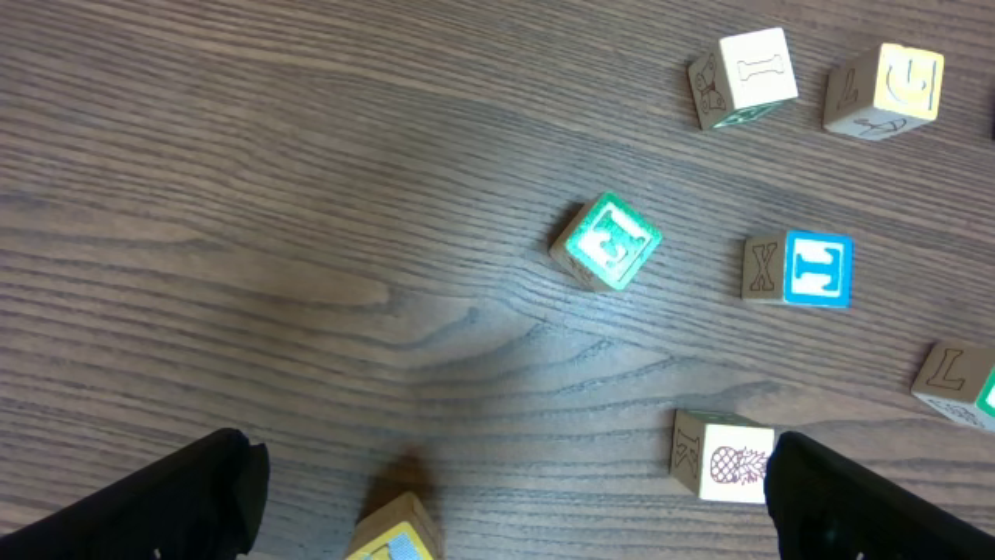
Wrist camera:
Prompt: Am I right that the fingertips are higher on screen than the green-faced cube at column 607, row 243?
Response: no

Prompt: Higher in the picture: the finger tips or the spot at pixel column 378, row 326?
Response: the spot at pixel column 378, row 326

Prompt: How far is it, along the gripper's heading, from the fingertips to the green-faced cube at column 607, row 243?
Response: 4.6 inches

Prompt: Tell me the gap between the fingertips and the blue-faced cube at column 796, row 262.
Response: 6.9 inches

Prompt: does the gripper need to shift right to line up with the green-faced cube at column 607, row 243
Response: yes

